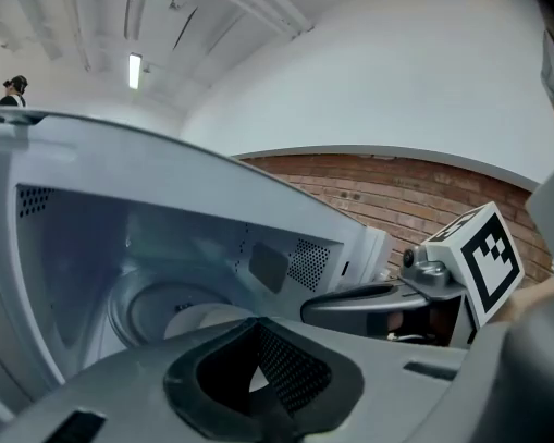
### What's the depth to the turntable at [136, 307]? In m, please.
0.17 metres

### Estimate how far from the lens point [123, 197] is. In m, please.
0.06 metres

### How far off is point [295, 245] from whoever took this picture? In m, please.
0.27 metres

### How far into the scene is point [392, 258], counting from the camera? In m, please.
0.69 metres

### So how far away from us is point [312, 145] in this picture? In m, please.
0.94 metres

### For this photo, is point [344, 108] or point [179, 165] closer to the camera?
point [179, 165]

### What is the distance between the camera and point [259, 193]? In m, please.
0.10 metres

